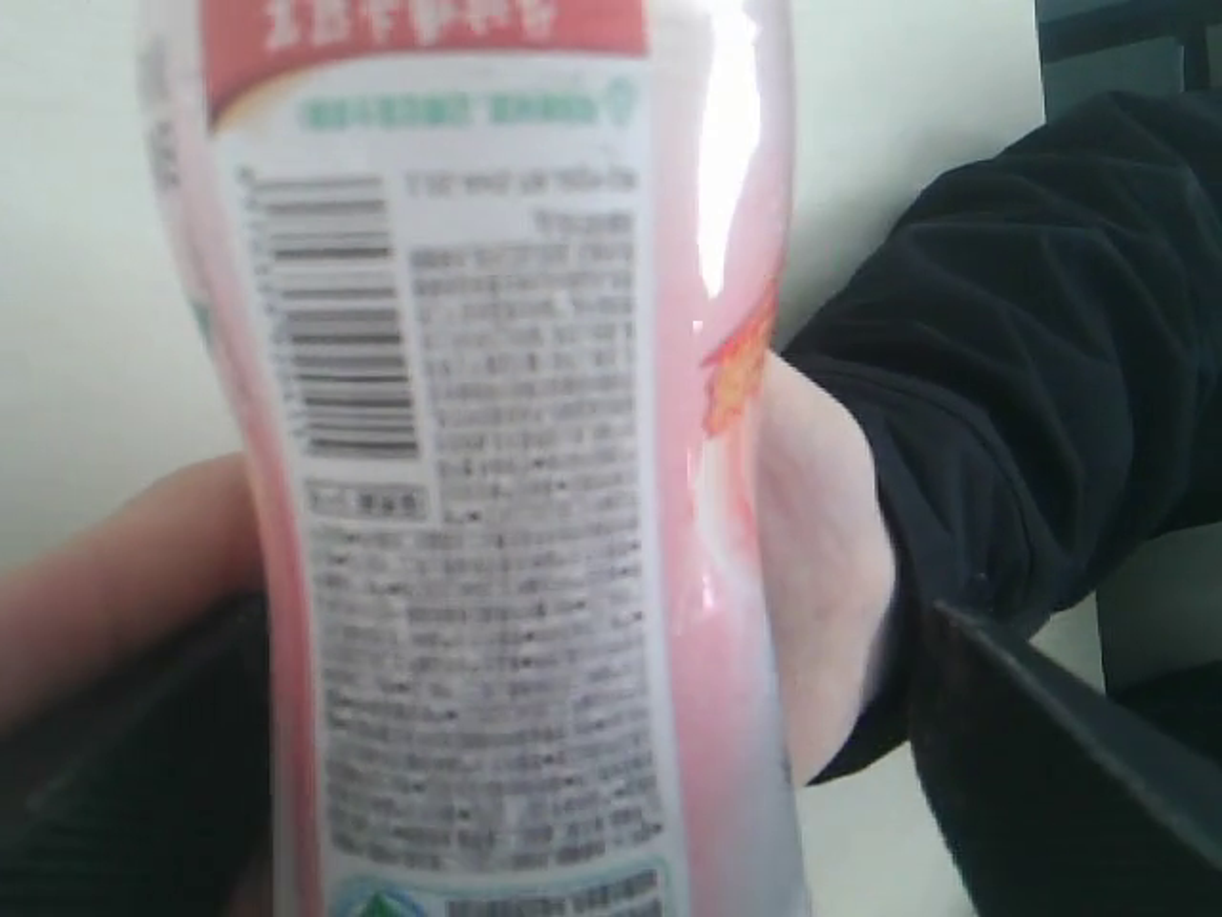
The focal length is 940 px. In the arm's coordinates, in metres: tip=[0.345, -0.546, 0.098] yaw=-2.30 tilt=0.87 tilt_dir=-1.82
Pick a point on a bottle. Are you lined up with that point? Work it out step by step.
Bottle: at (499, 180)
Where the gripper would land if lowered straight down: (229, 569)
Gap right in the picture ≈ -0.042 m, ignoring height (the point only appears right of the landing spot because of the viewpoint)
Gap up in the picture ≈ 0.050 m
Picture right, in the arm's axes = (cos(yaw), sin(yaw)) = (cos(-2.30), sin(-2.30)) = (-0.666, -0.746)
Picture up, in the arm's axes = (-sin(yaw), cos(yaw)) = (0.746, -0.666)
Move = gap right · picture right + gap up · picture up = -0.042 · (-0.666, -0.746) + 0.050 · (0.746, -0.666) = (0.065, -0.002) m
Goal = tip + move = (0.345, -0.546) + (0.065, -0.002) = (0.410, -0.548) m
Distance to move = √(0.065² + (-0.002)²) = 0.065 m
Lined up (within 0.02 m)? 0.065 ≥ 0.02, so no
